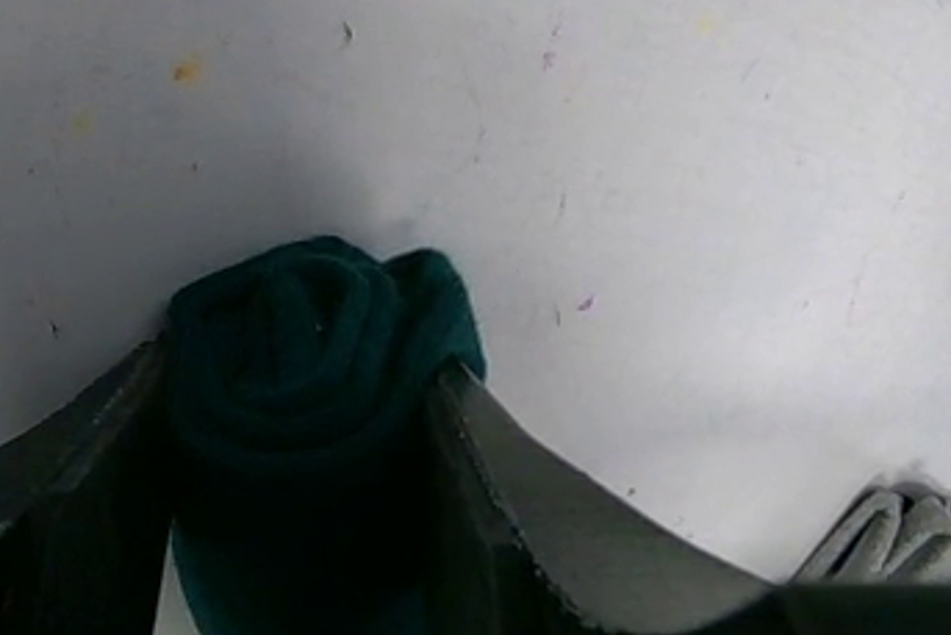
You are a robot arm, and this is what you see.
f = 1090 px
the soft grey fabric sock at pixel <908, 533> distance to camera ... 12.4 inches
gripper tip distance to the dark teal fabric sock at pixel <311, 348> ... 0.3 inches
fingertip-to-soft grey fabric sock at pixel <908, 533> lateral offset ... 6.8 inches right
